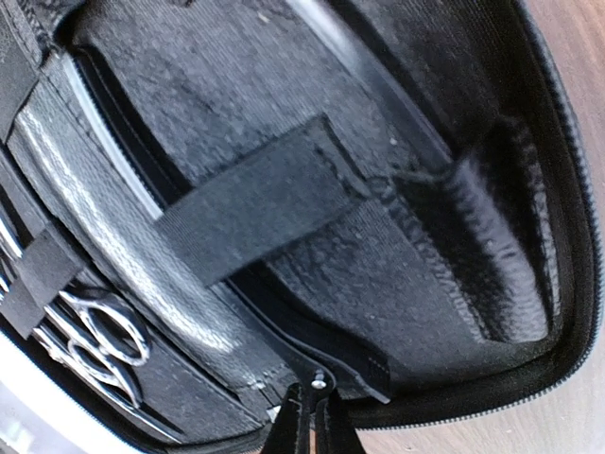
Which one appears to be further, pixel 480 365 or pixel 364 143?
pixel 480 365

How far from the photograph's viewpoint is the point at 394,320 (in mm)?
76

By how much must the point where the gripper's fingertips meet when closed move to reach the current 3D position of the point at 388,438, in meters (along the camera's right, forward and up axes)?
(0.037, 0.034, -0.047)

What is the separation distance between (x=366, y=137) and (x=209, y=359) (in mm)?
82

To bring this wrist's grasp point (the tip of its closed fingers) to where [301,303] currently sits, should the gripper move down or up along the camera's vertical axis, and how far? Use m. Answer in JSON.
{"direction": "up", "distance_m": 0.035}

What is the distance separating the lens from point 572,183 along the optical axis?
0.052 meters

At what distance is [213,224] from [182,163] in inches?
0.58

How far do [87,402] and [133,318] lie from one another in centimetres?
8.7

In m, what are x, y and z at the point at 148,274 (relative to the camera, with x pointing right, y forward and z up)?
(-0.043, 0.080, -0.014)

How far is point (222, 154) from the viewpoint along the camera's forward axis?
0.061 meters

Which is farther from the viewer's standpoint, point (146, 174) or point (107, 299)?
point (107, 299)

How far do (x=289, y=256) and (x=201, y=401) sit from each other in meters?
0.081

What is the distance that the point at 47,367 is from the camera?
0.352ft

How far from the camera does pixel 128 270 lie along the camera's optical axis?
80 mm

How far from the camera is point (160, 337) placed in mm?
91

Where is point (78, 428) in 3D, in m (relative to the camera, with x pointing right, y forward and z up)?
(-0.169, 0.162, -0.151)

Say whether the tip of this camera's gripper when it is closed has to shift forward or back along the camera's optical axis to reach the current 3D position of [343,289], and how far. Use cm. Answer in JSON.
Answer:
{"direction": "back", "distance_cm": 1.8}

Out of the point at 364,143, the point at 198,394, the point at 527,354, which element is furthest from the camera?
the point at 198,394

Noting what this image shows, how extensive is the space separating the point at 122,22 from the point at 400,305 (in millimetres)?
90

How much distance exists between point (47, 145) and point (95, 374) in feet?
0.304

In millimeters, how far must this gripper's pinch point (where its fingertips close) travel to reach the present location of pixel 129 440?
118

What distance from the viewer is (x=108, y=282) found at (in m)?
0.084

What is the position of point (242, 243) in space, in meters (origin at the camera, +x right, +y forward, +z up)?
(-0.013, 0.064, -0.004)

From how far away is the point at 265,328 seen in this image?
77mm

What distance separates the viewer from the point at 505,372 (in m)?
0.084

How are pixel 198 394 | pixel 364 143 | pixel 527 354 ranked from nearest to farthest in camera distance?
pixel 364 143 < pixel 527 354 < pixel 198 394

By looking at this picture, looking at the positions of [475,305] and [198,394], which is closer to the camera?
[475,305]
